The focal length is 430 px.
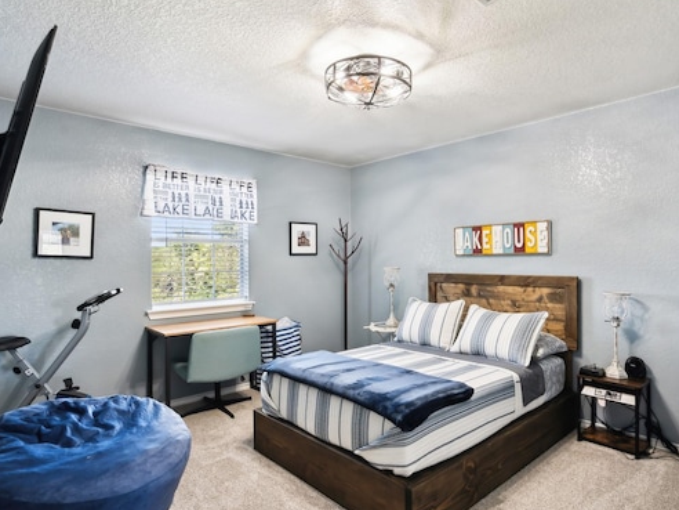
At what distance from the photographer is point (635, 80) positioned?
9.14 ft

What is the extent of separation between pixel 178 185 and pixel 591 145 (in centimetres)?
363

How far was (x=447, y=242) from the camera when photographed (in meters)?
4.38

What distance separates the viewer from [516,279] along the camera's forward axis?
3738 mm

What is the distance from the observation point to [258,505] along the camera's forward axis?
2.44 metres

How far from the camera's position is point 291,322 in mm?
4757

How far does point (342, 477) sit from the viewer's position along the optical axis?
2378mm

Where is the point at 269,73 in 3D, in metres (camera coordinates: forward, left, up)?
(2.84, 0.44, 1.17)

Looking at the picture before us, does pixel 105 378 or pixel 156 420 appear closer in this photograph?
pixel 156 420

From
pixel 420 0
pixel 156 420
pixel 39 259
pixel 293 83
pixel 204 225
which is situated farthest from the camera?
pixel 204 225

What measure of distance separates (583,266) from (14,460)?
371 cm

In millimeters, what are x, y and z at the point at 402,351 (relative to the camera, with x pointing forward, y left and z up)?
(3558, -530, -806)

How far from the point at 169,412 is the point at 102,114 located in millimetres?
2546

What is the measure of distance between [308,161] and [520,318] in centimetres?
307

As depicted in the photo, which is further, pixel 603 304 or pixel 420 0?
pixel 603 304

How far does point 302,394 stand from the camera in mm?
2755

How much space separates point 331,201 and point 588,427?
3.60 meters

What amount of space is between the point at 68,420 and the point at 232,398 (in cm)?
207

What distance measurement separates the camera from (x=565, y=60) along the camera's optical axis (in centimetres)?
252

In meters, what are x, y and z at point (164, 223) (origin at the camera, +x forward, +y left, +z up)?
(4.20, 1.63, 0.30)

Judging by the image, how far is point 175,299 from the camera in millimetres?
4282

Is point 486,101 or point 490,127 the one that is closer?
point 486,101

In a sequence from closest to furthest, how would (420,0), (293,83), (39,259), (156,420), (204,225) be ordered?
(420,0)
(156,420)
(293,83)
(39,259)
(204,225)
